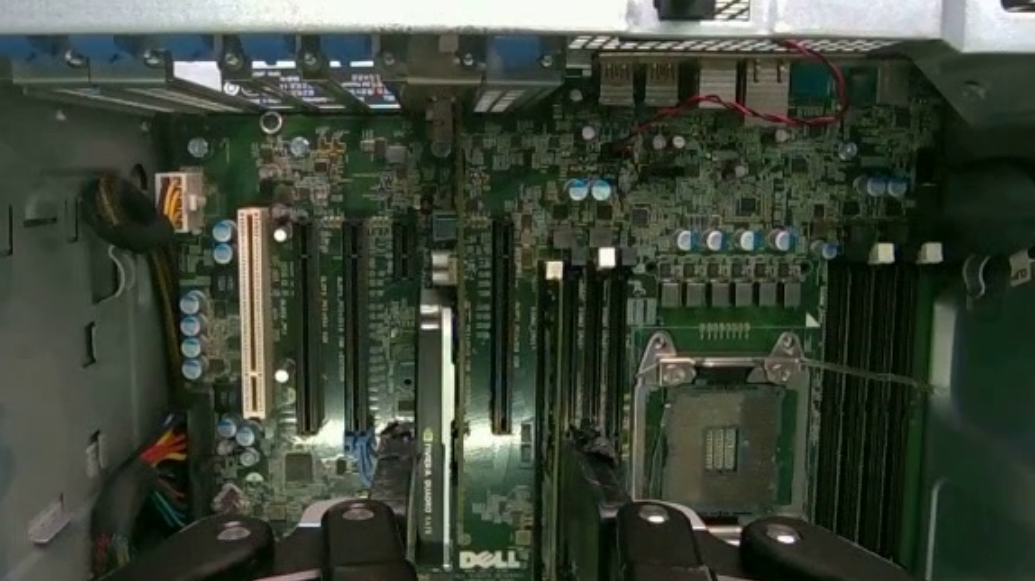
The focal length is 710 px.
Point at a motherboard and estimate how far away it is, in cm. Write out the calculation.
Pixel: (594, 266)
Opposite edges: (184, 380), (832, 337)
Size in pixels = √((832 - 184)² + (380 - 337)²) = 649 px
True size ≈ 27.7 cm
Depth = focal length · true size / size in pixels = 710 · 27.7 / 649 = 30.3 cm
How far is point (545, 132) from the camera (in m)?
0.294
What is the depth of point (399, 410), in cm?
30.4
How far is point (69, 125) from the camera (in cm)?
22.5
